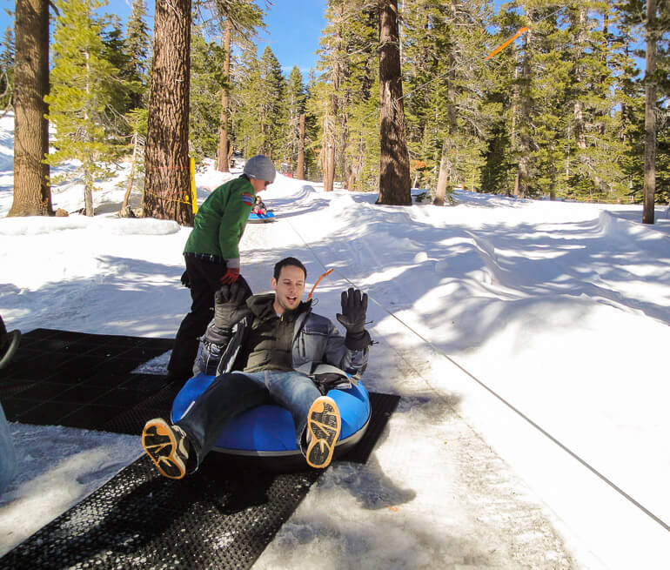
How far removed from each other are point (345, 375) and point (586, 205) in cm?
1986

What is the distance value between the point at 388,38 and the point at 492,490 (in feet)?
45.2

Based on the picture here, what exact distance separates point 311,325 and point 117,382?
1.89 metres

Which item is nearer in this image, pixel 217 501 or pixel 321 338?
pixel 217 501

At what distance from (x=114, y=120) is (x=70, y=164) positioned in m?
15.6

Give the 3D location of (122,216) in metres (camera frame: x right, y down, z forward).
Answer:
(-7.38, -2.38, 15.36)

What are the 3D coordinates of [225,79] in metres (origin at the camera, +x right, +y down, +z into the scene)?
(-3.81, -7.16, 15.45)

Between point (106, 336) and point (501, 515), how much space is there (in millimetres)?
4155

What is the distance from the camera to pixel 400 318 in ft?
17.6

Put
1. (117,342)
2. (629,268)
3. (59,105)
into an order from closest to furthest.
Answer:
(117,342)
(629,268)
(59,105)

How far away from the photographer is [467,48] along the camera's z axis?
16672 millimetres

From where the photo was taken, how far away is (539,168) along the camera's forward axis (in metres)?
29.5

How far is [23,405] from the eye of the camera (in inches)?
124

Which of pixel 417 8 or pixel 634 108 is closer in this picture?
pixel 417 8

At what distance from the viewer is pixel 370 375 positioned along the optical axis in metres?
3.91

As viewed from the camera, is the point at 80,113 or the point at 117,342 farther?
the point at 80,113

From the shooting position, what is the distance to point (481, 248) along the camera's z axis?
976cm

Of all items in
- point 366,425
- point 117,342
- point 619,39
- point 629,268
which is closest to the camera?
point 366,425

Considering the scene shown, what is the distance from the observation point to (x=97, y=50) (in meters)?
15.2

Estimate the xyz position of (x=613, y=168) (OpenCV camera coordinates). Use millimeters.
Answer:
(16421, -6865, 26078)

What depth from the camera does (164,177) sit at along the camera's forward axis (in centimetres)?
1009

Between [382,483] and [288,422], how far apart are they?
612 mm

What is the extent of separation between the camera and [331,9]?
2489 centimetres
